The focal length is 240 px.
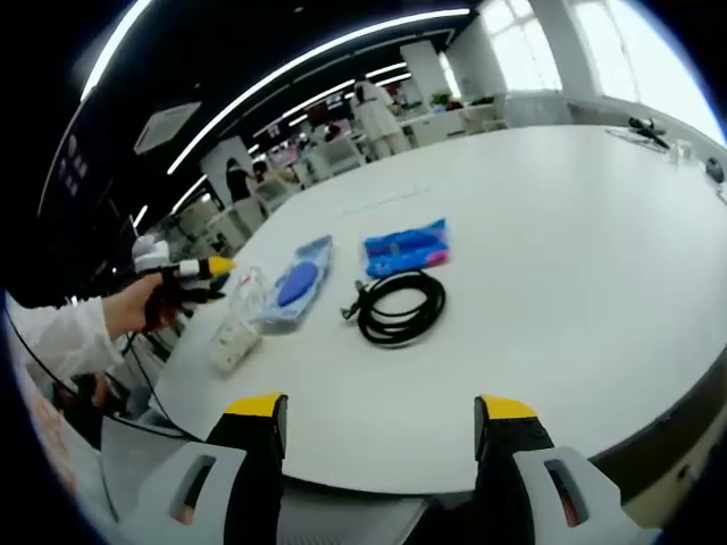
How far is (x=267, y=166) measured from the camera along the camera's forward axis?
2.414m

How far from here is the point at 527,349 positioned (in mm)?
188

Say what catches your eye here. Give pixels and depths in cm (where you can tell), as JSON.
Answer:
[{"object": "bottle", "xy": [250, 286], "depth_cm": 41.5}, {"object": "white sleeve", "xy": [63, 341]}, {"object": "small blue packet", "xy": [406, 246], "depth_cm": 36.4}, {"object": "larger packet", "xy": [298, 278], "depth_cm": 43.1}, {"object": "white power strip", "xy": [234, 338], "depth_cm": 31.0}, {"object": "white table", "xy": [568, 250], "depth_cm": 24.4}]

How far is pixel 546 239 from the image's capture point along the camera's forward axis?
27.6 cm

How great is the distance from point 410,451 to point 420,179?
645 millimetres

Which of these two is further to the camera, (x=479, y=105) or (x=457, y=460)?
(x=479, y=105)

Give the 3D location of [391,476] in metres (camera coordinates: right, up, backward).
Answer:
(0.013, -0.159, -0.151)

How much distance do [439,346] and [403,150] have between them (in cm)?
294.2

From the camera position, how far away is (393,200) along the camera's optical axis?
1.896 ft

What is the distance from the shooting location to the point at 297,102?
4.154 metres

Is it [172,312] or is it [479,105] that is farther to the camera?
[479,105]

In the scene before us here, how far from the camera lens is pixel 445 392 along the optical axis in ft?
0.638

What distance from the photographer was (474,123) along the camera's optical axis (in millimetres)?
2633

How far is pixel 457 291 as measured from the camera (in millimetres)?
279

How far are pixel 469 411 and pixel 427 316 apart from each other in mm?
115

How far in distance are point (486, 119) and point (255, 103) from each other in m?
4.691

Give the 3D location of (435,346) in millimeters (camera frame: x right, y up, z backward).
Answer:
(62, -65, -235)

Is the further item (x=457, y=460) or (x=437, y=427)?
(x=437, y=427)
